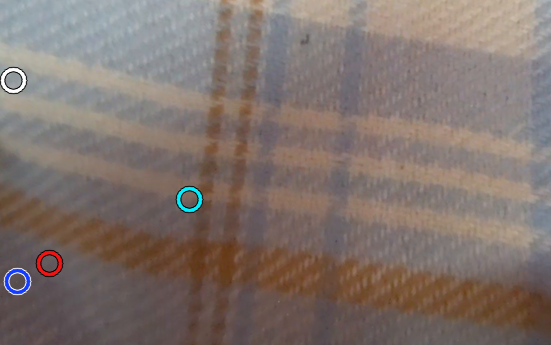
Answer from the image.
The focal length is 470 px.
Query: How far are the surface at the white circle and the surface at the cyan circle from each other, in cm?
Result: about 3.9 cm
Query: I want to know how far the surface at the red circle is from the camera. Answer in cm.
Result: about 10.9 cm
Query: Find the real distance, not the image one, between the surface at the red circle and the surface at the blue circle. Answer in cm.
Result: about 0.7 cm
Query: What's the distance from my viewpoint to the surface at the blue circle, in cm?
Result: about 11.1 cm
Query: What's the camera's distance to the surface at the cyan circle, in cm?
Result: about 10.3 cm
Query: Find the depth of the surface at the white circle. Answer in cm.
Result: about 10.4 cm
